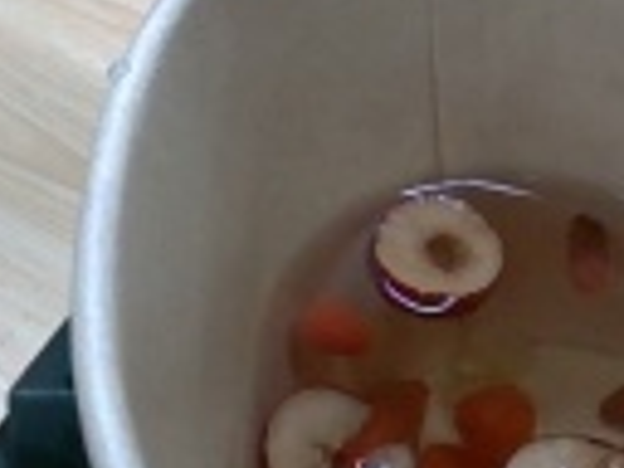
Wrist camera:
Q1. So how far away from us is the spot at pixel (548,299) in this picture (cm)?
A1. Roughly 11.8 cm.

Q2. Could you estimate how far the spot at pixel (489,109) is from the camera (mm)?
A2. Roughly 123 mm.

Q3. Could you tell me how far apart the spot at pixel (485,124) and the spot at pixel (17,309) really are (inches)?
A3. Roughly 7.9 in.

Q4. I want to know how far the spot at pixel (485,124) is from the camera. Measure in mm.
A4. Roughly 124 mm.

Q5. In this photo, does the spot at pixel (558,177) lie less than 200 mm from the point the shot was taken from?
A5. Yes.

